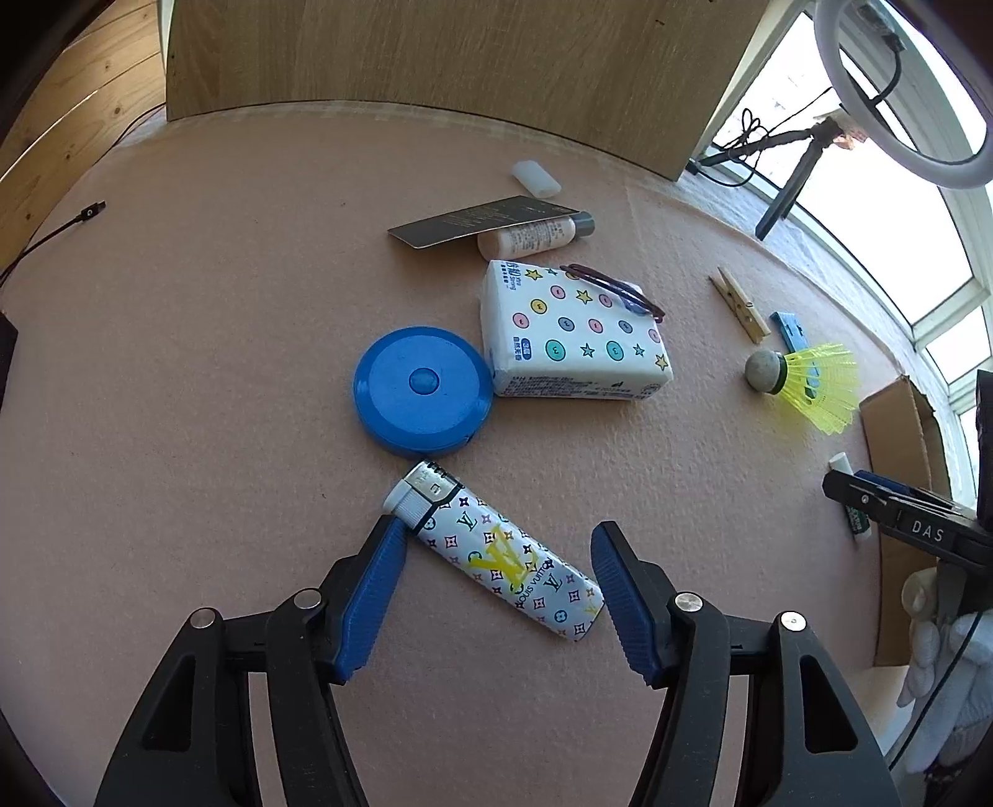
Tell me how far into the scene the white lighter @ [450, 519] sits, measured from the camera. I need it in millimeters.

Around 115 mm

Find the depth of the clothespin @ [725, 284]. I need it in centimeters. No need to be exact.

Around 22 cm

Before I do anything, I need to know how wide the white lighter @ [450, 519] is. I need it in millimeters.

Around 22 mm

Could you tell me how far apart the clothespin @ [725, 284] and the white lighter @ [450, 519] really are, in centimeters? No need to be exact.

Around 24 cm

